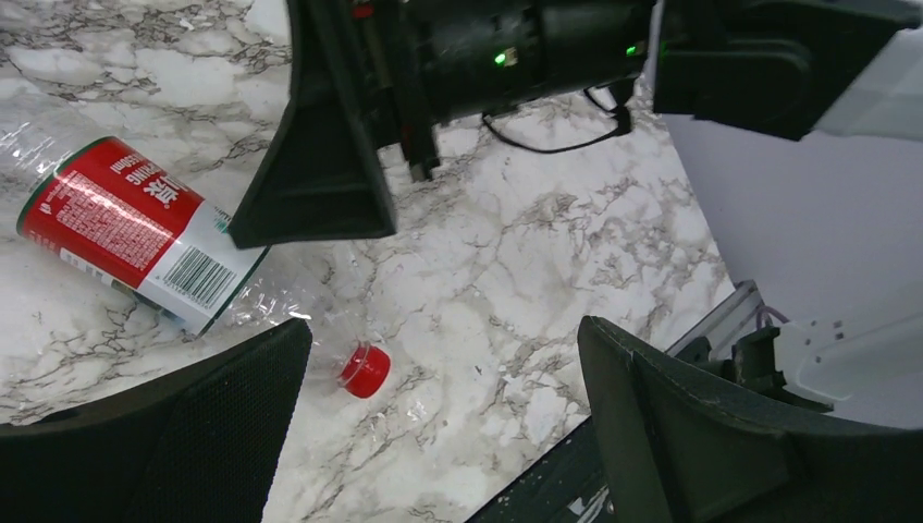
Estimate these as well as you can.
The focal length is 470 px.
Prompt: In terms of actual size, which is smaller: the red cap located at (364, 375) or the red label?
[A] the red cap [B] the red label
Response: [A] the red cap

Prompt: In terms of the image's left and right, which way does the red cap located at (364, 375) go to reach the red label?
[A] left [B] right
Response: [A] left

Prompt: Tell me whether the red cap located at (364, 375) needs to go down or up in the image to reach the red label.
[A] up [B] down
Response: [A] up

